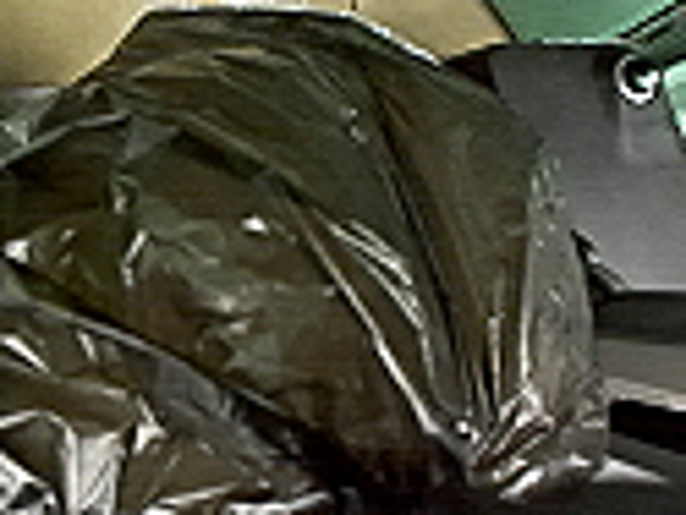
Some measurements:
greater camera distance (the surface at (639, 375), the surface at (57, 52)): the surface at (57, 52)
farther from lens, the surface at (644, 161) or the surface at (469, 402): the surface at (644, 161)
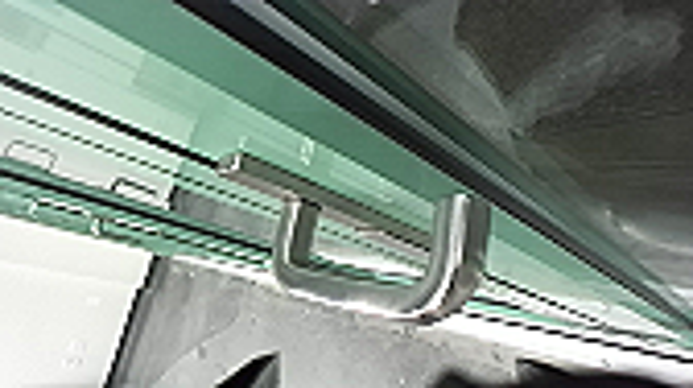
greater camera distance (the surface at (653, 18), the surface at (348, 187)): the surface at (348, 187)
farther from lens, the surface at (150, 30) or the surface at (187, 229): the surface at (187, 229)
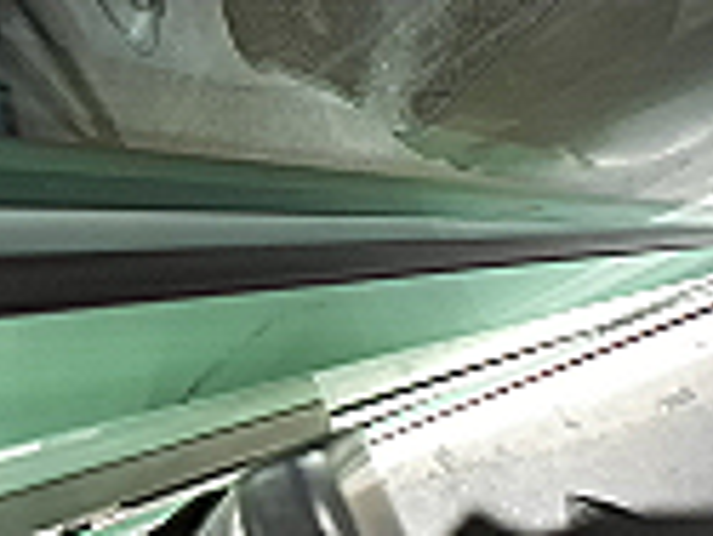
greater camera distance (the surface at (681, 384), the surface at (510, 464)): the surface at (510, 464)
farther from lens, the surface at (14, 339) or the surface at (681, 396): the surface at (681, 396)
